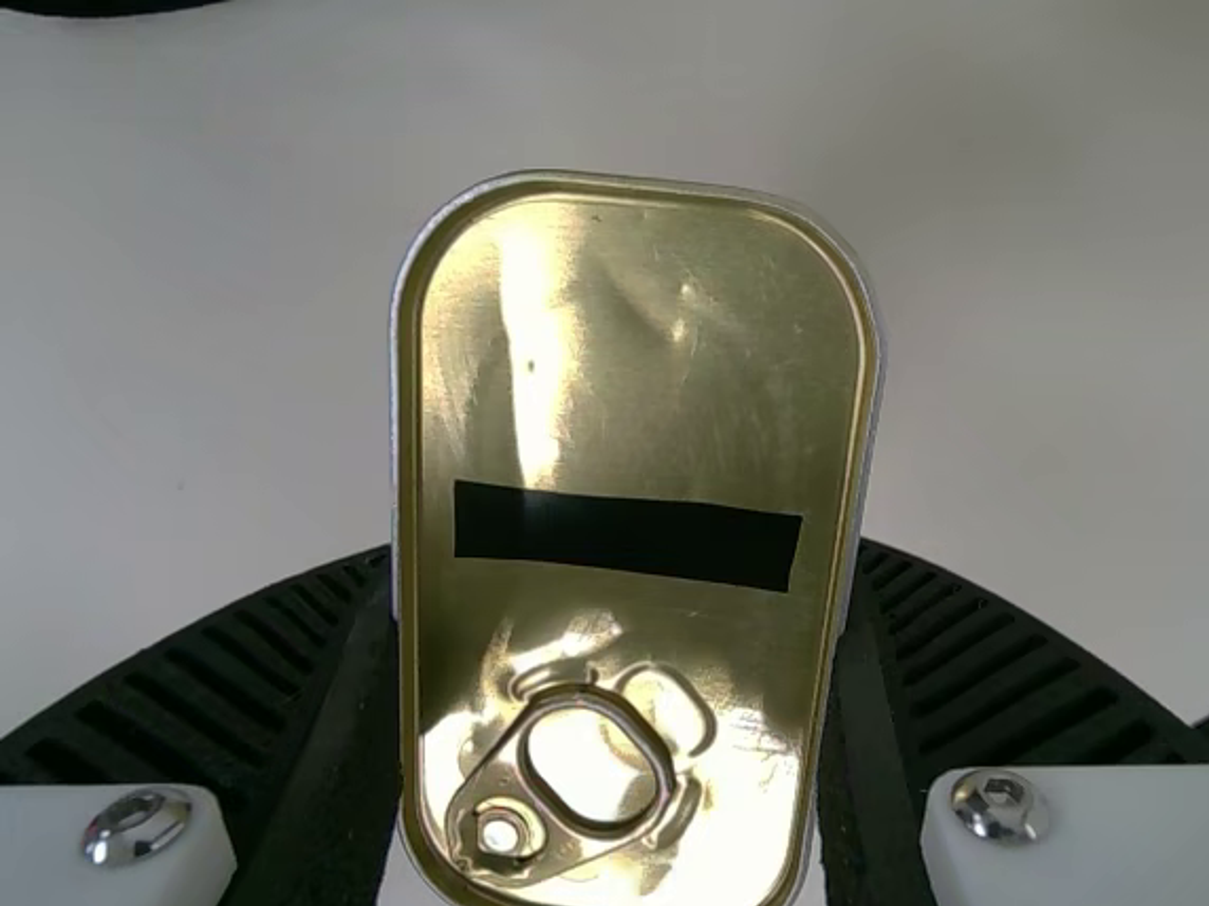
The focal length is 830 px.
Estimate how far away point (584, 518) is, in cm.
9.7
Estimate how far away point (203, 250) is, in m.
0.24
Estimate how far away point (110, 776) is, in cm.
7.2
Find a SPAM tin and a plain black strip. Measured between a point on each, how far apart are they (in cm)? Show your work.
SPAM tin: at (635, 383), depth ≈ 9.4 cm
Plain black strip: at (628, 537), depth ≈ 9.7 cm
Difference in the image plane ≈ 1.8 cm
Depth difference = 9.7 − 9.4 = 0.3 cm
Distance = √(difference in the image plane² + depth difference²) = √(1.8² + 0.3²) = 1.8 cm
